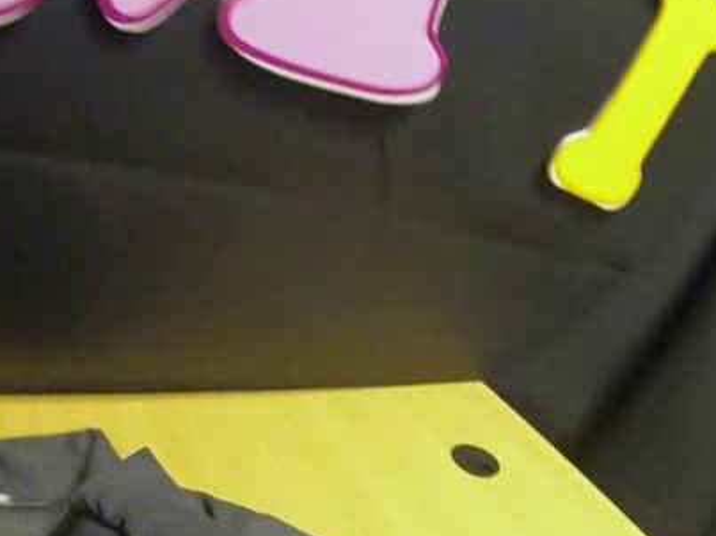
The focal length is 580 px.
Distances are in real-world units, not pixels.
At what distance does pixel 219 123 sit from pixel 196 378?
0.256m

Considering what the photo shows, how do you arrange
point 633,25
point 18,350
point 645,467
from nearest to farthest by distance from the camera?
point 18,350 → point 633,25 → point 645,467

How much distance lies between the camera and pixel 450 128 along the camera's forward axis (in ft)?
1.286

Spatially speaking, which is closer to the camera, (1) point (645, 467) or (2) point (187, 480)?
(2) point (187, 480)

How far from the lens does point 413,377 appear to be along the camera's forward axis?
603mm

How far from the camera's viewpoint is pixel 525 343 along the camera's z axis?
0.639 meters

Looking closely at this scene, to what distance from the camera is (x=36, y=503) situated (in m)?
0.303

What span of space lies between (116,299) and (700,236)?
2.253 feet

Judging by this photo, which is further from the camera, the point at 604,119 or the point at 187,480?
the point at 604,119

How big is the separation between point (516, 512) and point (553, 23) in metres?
0.465

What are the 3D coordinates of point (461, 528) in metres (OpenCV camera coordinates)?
(0.097, 0.241, 0.429)

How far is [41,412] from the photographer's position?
15.28 inches

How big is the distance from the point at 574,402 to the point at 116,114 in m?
0.706

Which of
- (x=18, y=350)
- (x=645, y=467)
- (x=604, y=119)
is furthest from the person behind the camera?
(x=645, y=467)

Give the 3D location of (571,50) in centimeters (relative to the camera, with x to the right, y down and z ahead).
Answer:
(17.1, -19.3, 39.1)

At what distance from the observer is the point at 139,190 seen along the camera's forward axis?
1.047ft

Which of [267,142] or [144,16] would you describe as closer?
[144,16]

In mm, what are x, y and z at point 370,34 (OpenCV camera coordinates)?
(14, -159, 316)

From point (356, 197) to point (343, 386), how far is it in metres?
0.250

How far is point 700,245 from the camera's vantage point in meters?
0.655

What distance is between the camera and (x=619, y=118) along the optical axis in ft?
1.501

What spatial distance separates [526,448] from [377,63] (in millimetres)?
477

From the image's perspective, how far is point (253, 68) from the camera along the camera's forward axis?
0.988 feet
